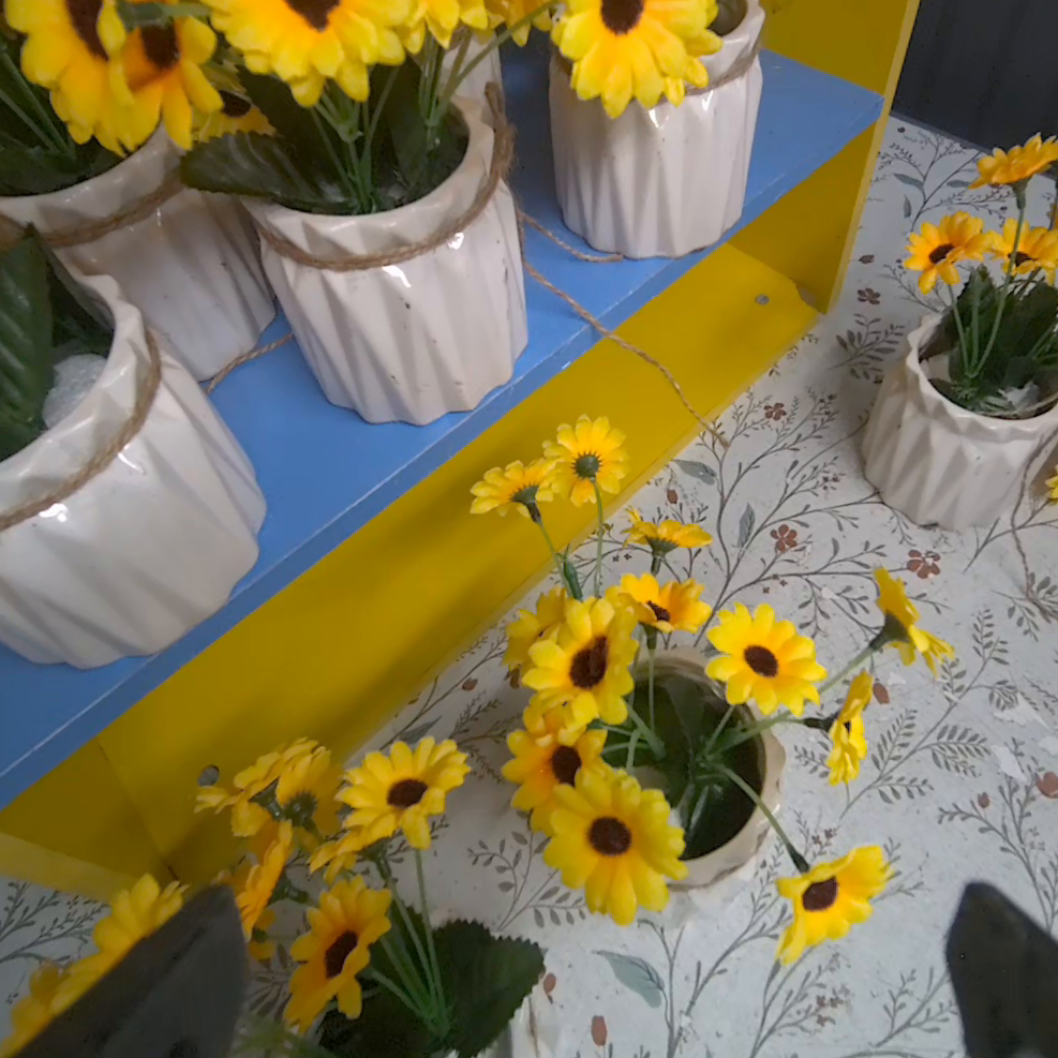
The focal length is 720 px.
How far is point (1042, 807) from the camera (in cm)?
32.8
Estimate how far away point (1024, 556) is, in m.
0.386
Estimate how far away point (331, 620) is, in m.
0.383
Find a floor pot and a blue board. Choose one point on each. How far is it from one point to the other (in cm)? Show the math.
Floor pot: pixel (653, 169), depth ~ 29.0 cm
Blue board: pixel (3, 714), depth ~ 22.0 cm
Difference in the image plane ~ 27.7 cm
Depth difference = 29.0 - 22.0 = 7.0 cm
Distance = sqrt(difference in the image plane**2 + depth difference**2) = sqrt(27.7**2 + 7.0**2) = 28.6 cm
